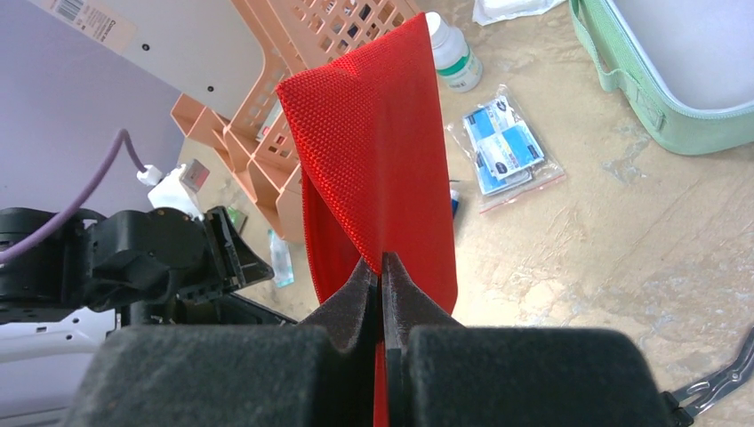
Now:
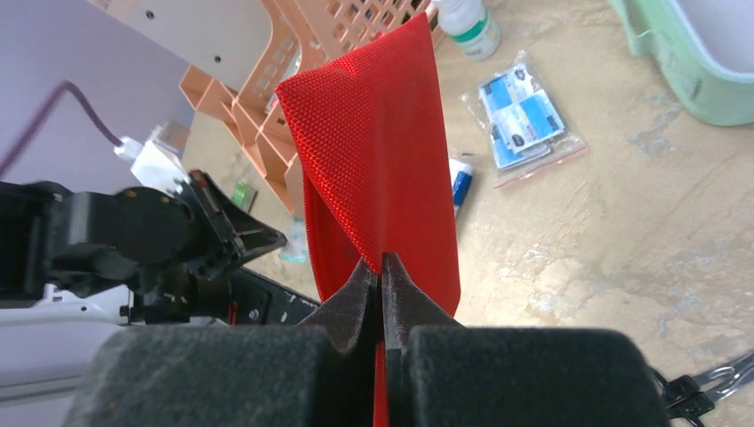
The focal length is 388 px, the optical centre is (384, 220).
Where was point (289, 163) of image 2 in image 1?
[281, 189]
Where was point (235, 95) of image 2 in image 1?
[226, 123]
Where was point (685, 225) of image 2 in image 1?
[658, 247]
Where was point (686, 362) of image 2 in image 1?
[666, 378]
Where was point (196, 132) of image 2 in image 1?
[185, 158]
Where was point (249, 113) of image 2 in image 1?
[240, 140]
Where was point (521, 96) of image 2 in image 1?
[503, 126]
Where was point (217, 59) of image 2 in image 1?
[210, 88]
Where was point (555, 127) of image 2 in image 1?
[535, 156]
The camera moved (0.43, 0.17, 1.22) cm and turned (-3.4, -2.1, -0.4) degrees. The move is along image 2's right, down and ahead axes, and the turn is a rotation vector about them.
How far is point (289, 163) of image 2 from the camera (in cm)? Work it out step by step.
Match in image 1: (281, 189)
Lens distortion: small
Corrected for the turn = (281, 189) rotated by (3.4, 2.1, 0.4) degrees = (296, 165)
Parallax in x = 296 - 289 = 7 px, too small to triangulate
Estimated depth ≈ 44.1 cm
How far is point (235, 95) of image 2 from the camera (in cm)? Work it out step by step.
Match in image 1: (226, 123)
Lens distortion: small
Corrected for the turn = (226, 123) rotated by (3.4, 2.1, 0.4) degrees = (241, 99)
Parallax in x = 241 - 235 = 6 px, too small to triangulate
Estimated depth ≈ 54.8 cm
